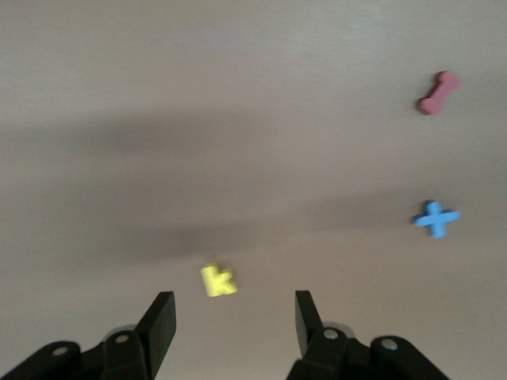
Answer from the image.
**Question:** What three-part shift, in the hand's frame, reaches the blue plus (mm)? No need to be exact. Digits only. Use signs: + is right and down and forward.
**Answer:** (+182, -20, +122)

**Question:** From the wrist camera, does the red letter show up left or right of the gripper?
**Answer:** right

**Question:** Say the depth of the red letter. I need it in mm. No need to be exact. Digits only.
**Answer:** 250

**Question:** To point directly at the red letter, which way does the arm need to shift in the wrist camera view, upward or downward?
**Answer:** up

